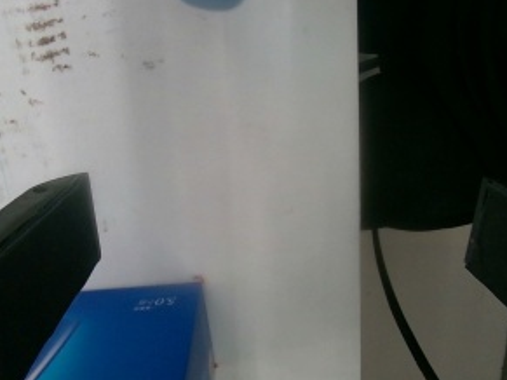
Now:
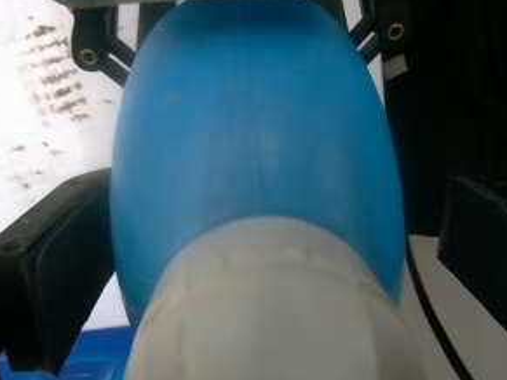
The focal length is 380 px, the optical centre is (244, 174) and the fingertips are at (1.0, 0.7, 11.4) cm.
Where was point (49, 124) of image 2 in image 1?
[29, 72]
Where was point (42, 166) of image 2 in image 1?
[18, 115]
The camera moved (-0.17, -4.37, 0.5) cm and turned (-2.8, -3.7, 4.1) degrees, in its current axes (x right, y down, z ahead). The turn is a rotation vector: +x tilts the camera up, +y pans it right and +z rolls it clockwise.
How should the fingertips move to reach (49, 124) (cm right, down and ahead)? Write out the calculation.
In image 1: (29, 72)
Lens distortion: small
Without the rotation = (29, 72) rotated by (2.8, 3.7, -4.1) degrees = (51, 70)
Parallax in y = 70 − 124 = -54 px
Pixels from centre = 70 − 174 = -104 px
Depth = (focal length × move down − pixels from centre × move ahead) / parallax = (380 × (-4.37) − (-104) × 0.5) / (-54) = (-1660.6 − (-52)) / (-54) = -1608.6 / (-54) = 29.8 cm
Right of the camera = (x − centre x) × depth / focal length = (49 − 244) × 29.8 / 380 = -15.3 cm
Down from the camera = (y − centre y) × depth / focal length = (124 − 174) × 29.8 / 380 = -3.9 cm
From the fingertips = (right, down, depth) − fingertips = (-15.3, -3.9, 29.8) − (1.0, 0.7, 11.4) = (-16.3, -4.6, 18.4) cm
Would closing now pinch that exact spot? no
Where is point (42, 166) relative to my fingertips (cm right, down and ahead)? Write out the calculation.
In image 1: (18, 115)
Lens distortion: small
Without the rotation = (18, 115) rotated by (2.8, 3.7, -4.1) degrees = (44, 113)
Parallax in y = 113 − 166 = -53 px
Pixels from centre = 113 − 174 = -61 px
Depth = (focal length × move down − pixels from centre × move ahead) / parallax = (380 × (-4.37) − (-61) × 0.5) / (-53) = (-1660.6 − (-30.5)) / (-53) = -1630.1 / (-53) = 30.8 cm
Right of the camera = (x − centre x) × depth / focal length = (42 − 244) × 30.8 / 380 = -16.4 cm
Down from the camera = (y − centre y) × depth / focal length = (166 − 174) × 30.8 / 380 = -0.6 cm
From the fingertips = (right, down, depth) − fingertips = (-16.4, -0.6, 30.8) − (1.0, 0.7, 11.4) = (-17.4, -1.3, 19.4) cm
Would closing now pinch that exact spot? no
